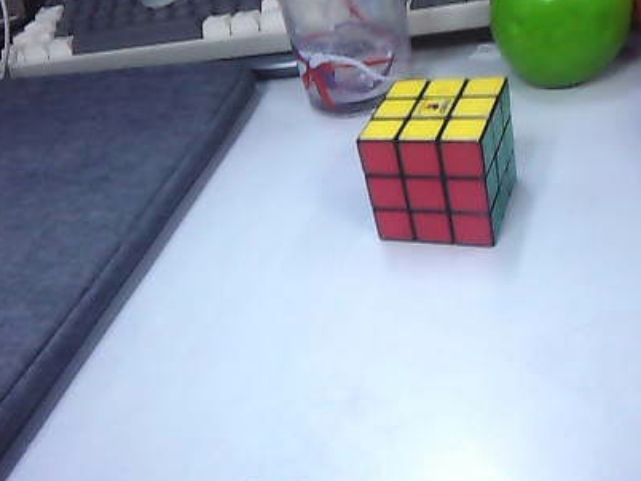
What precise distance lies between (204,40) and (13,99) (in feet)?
0.511

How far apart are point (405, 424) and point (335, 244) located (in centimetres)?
12.0

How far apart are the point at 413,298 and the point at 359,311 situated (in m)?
0.025

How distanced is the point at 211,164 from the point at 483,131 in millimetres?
209

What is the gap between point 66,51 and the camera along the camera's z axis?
0.596 m

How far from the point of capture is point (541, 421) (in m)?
0.253

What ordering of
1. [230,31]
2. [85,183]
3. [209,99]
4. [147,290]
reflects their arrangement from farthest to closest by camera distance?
1. [230,31]
2. [209,99]
3. [85,183]
4. [147,290]

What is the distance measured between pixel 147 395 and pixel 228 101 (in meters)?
0.234

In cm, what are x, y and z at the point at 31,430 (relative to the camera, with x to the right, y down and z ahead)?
(-12.1, 7.9, 31.1)

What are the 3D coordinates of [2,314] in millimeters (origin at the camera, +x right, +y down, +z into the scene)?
(-148, 34, 347)

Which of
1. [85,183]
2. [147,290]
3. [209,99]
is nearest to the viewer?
[147,290]

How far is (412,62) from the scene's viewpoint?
474mm

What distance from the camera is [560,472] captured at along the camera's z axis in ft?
0.776

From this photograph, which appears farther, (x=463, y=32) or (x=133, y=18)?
(x=133, y=18)

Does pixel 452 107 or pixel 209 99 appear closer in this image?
pixel 452 107

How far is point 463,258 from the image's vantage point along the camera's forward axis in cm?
33.2

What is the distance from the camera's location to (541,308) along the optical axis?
11.62 inches

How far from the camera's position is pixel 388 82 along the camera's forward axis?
454mm

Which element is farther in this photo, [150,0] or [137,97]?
[150,0]

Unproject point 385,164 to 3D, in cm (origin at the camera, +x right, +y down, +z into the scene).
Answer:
(2.9, -3.4, 32.7)

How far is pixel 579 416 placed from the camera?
251mm

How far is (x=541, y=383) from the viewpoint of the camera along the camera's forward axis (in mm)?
266

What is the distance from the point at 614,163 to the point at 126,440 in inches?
10.36
